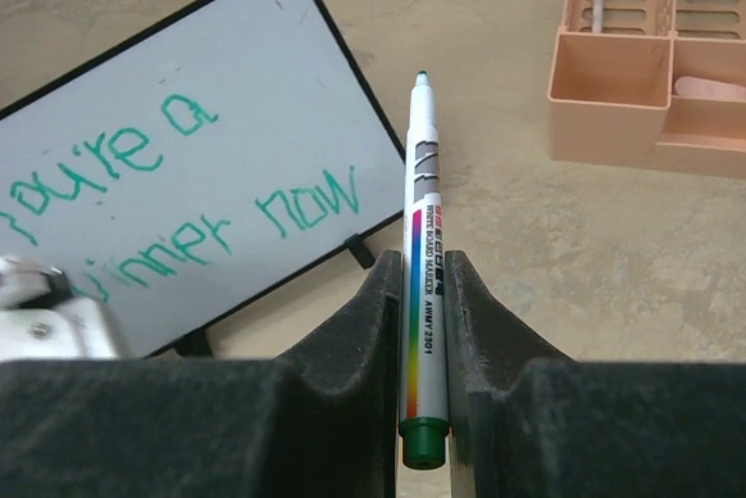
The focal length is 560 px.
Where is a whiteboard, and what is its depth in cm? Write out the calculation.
Location: (187, 170)
Edges: (93, 61), (232, 310)
Apparent span = sqrt((232 - 93)^2 + (310 - 61)^2) = 285 px
Physical span: about 20.6 cm
Distance = focal length * physical span / apparent span = 560 * 20.6 / 285 = 40.5 cm
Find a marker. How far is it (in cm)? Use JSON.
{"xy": [422, 401], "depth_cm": 11.1}
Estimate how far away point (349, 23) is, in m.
0.590
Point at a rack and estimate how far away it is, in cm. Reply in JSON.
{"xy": [735, 146], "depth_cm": 43.0}
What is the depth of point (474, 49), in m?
0.543
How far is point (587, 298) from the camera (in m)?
0.424
